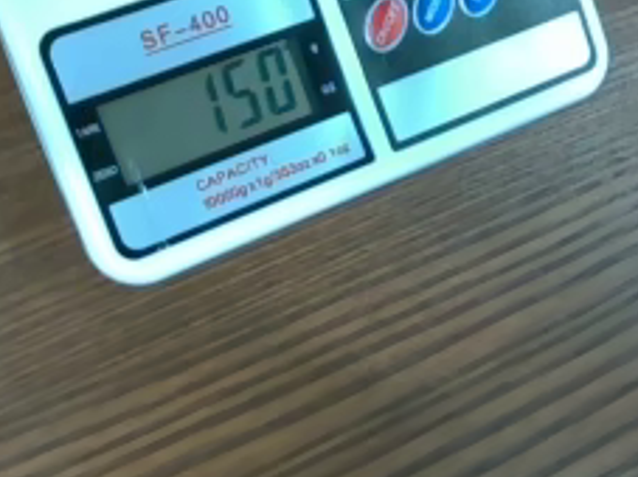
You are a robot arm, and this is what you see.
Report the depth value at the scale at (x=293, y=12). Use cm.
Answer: Its depth is about 22.3 cm.
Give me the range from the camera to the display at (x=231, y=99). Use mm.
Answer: Looks like 218 mm.
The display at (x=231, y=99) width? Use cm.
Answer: Best guess: 2.0 cm.
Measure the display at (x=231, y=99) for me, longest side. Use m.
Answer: About 0.049 m, I think.
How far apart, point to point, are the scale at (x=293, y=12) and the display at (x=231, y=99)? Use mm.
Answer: About 27 mm.
